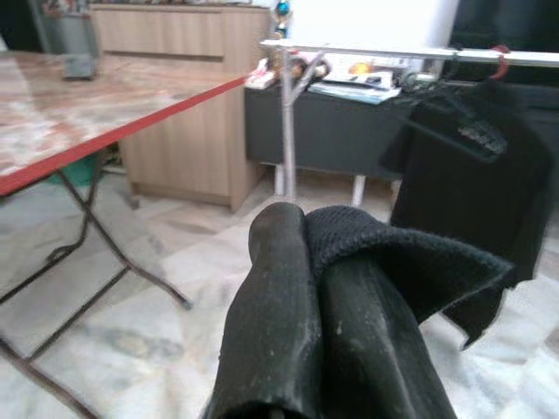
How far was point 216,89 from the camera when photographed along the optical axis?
0.778 meters

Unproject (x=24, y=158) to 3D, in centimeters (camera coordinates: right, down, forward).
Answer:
(-29.6, -6.1, 39.2)

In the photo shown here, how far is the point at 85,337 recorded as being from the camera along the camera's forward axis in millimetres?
1000

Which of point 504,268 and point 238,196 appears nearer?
point 504,268

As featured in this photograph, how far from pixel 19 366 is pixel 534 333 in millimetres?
1411

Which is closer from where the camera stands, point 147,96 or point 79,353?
point 147,96

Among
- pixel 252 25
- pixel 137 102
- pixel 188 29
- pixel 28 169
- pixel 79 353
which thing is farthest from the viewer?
pixel 252 25

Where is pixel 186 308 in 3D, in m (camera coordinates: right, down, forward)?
(-0.309, 0.308, 1.111)

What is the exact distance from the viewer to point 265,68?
4.891ft

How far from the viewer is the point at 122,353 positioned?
3.171 ft

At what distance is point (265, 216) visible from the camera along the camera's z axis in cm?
9.3

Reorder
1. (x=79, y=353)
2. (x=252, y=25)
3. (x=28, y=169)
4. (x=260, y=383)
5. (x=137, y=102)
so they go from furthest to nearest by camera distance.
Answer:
(x=252, y=25), (x=79, y=353), (x=137, y=102), (x=28, y=169), (x=260, y=383)

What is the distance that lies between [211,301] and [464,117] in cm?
89.0

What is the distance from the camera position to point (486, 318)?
33.18 inches

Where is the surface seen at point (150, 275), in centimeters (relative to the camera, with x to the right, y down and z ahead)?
(-40.9, 19.5, 107.2)

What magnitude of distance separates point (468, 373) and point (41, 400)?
1119 mm

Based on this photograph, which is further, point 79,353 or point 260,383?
point 79,353

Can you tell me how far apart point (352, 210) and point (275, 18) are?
5.836 feet

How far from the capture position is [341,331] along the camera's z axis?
0.238 feet

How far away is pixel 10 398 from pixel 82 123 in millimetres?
784

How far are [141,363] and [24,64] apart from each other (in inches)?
31.90

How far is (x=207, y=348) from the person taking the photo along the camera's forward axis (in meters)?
0.994

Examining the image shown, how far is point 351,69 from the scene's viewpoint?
5.234 ft
